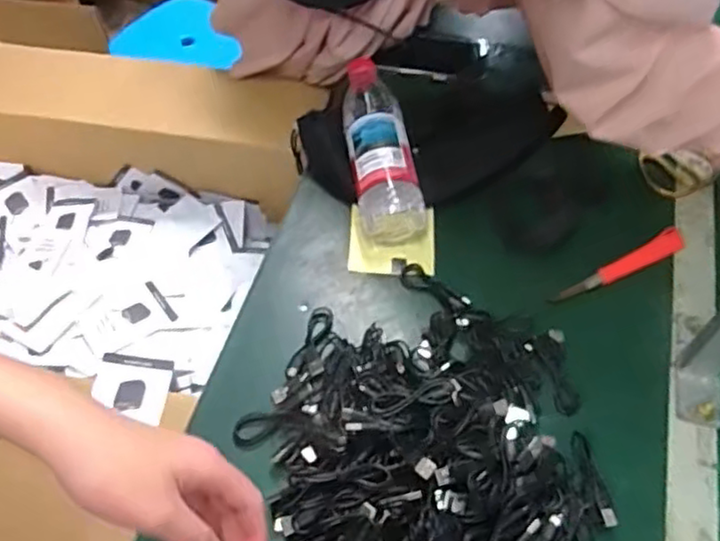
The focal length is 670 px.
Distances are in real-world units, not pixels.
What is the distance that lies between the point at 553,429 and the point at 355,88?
16.04 inches

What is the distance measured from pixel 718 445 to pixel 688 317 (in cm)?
12.3

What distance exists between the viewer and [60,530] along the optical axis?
2.283 feet

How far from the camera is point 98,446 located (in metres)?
0.316

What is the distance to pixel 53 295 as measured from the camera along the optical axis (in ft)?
2.624

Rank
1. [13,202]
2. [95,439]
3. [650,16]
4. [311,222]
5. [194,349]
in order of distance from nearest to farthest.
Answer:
[95,439]
[650,16]
[311,222]
[194,349]
[13,202]

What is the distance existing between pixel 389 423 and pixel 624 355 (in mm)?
249

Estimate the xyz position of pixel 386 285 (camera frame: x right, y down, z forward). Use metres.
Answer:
(0.025, 0.014, 0.648)

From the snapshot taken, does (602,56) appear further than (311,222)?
No

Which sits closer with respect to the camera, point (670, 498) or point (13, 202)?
point (670, 498)

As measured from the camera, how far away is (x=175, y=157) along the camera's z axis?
861mm

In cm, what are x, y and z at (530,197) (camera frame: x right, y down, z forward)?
(17.3, -7.5, 67.8)

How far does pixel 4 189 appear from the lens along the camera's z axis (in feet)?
2.984

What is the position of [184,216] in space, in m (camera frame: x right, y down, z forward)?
(-0.237, -0.073, 0.893)

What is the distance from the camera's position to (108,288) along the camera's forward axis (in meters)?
0.803

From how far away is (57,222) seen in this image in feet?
2.837

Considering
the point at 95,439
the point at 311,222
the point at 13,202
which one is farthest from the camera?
the point at 13,202

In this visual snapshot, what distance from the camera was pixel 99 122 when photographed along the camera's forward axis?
83.7 cm

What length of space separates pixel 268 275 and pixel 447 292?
0.180 m

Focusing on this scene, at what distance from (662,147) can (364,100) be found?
0.309 m

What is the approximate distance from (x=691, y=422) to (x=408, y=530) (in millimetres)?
271

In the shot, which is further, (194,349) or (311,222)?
(194,349)

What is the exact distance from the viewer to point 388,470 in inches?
19.64
